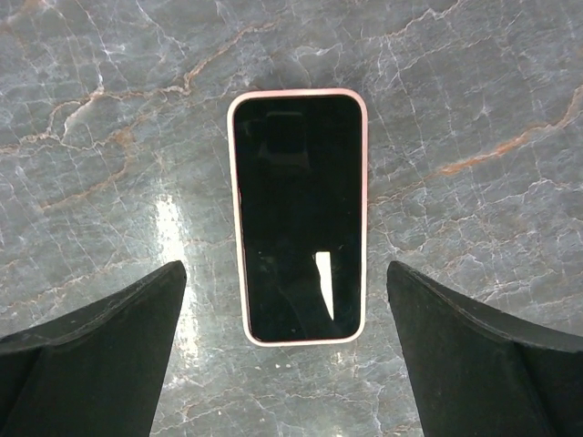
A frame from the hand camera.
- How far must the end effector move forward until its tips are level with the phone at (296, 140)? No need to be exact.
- 8 centimetres
